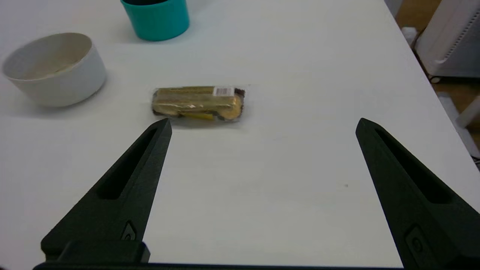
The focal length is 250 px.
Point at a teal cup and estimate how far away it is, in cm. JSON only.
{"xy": [157, 18], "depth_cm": 41.2}
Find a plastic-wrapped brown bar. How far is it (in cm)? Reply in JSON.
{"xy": [198, 103], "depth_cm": 29.7}
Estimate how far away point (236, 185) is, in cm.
25.7
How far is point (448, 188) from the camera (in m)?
0.082
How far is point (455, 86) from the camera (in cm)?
137.5
